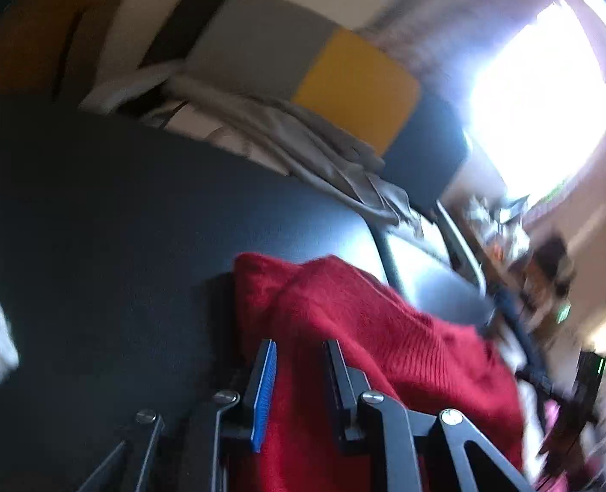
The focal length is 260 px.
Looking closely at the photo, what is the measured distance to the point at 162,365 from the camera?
14.1cm

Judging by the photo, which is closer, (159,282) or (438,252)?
(159,282)

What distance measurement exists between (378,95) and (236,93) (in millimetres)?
467

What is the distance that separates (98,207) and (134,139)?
0.144 m

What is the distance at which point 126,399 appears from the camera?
112 mm

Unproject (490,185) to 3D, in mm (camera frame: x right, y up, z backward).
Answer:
(1165, 417, -1322)

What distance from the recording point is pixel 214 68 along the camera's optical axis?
65.9 centimetres

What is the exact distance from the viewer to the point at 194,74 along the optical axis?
654 millimetres

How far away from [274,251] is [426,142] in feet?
2.990

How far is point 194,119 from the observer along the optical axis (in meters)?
0.541

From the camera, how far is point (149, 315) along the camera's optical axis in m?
0.159

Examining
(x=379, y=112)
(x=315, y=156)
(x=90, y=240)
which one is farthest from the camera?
(x=379, y=112)

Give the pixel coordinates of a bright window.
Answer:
[541,98]

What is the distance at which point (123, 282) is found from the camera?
16.2 centimetres

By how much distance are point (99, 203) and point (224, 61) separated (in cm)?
71.0

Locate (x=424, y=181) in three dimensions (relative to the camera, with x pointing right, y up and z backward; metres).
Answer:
(0.498, 0.277, -0.988)

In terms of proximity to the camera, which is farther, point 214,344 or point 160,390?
point 214,344

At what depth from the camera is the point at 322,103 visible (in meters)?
0.776

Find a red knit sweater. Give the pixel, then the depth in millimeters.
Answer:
(348, 320), 191 millimeters
